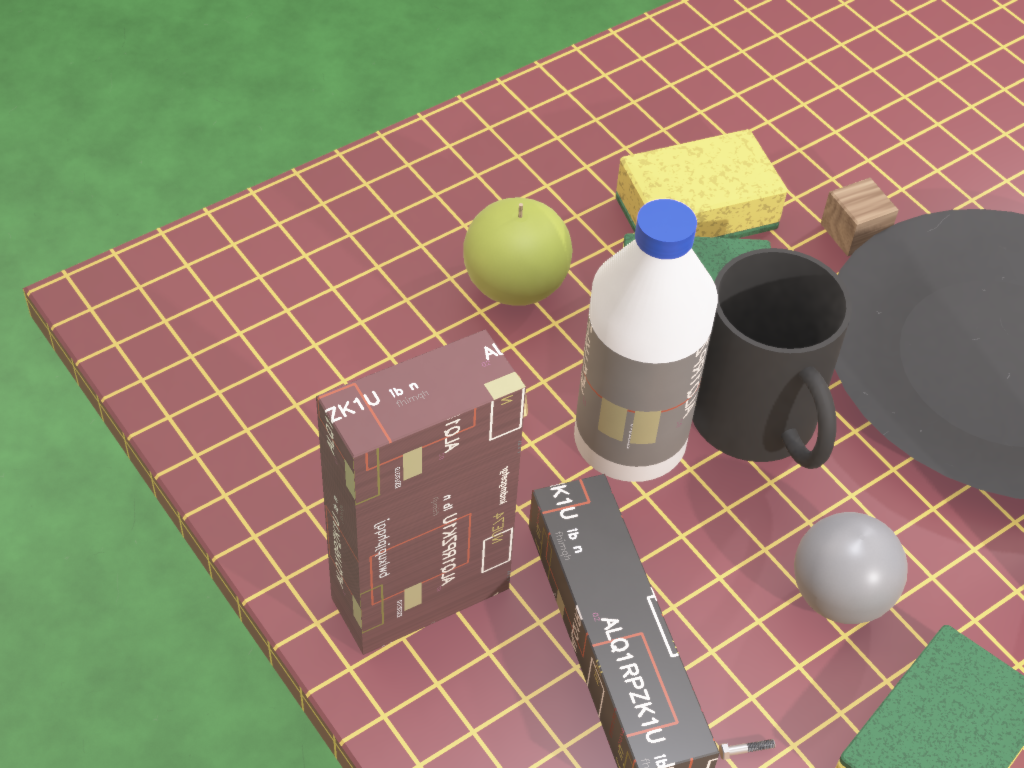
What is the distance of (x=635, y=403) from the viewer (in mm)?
902

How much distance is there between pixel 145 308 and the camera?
3.357 ft

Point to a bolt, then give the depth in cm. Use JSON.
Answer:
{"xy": [744, 748], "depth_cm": 85.2}

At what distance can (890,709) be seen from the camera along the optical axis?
0.846m

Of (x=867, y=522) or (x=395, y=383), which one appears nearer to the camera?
(x=395, y=383)

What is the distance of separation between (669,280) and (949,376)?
0.833 feet

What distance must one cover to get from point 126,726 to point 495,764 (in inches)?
32.27

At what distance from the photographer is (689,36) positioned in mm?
1205

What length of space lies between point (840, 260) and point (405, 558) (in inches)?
15.66

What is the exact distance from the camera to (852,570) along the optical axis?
86.5cm

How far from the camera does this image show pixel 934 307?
3.438 feet

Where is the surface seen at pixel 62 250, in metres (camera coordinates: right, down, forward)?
(-0.524, -0.156, 1.942)

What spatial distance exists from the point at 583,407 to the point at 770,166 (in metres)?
0.239

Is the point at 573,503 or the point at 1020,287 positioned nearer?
the point at 573,503

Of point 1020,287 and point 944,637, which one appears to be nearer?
point 944,637

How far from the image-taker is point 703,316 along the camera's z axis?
2.841ft

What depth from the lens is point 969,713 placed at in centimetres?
84.7

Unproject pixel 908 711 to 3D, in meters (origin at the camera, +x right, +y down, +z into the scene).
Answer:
(0.201, 0.166, 0.846)

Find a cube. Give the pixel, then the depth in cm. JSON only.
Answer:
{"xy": [857, 214], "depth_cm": 105.6}
